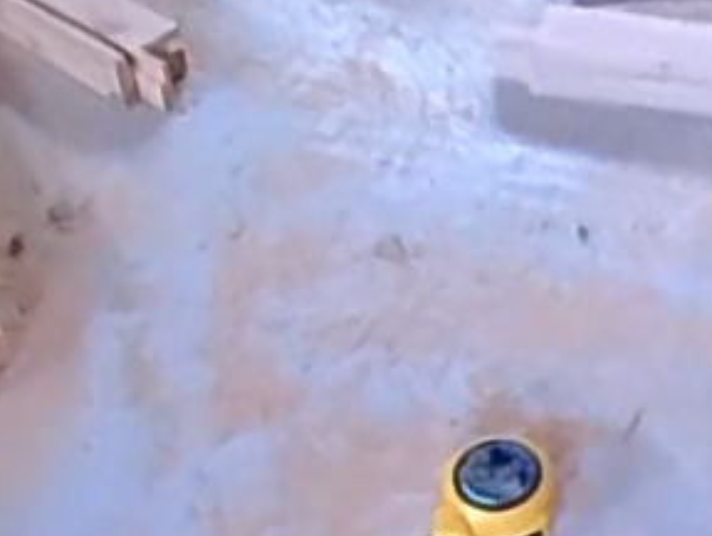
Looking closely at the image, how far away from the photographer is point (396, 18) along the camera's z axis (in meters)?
1.02

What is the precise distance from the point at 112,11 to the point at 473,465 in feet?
1.57

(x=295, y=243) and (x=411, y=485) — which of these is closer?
(x=411, y=485)

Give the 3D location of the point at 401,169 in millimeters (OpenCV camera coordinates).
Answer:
(29, -63, 875)

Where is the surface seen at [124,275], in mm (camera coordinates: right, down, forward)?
(-136, 4, 818)

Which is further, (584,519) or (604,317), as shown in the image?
(604,317)

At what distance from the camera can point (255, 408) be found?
0.74 metres

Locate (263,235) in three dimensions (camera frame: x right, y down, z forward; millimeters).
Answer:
(-56, -19, 830)

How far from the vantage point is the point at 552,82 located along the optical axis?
3.015 feet

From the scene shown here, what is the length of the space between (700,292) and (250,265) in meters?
0.26

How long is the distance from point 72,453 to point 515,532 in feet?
0.76

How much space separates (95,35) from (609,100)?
350mm

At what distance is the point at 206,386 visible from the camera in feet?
2.46

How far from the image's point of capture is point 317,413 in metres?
0.74

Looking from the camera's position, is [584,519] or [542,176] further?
[542,176]

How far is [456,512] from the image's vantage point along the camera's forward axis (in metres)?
0.64

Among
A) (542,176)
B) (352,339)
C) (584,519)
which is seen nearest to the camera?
(584,519)

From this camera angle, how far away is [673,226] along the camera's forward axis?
0.84 m

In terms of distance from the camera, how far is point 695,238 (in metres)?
0.83

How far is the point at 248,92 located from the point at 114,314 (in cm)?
22.7

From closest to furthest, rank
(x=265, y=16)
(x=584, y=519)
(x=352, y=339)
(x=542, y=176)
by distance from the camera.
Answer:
1. (x=584, y=519)
2. (x=352, y=339)
3. (x=542, y=176)
4. (x=265, y=16)

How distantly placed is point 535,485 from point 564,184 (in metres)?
0.27

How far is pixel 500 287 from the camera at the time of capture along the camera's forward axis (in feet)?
2.62
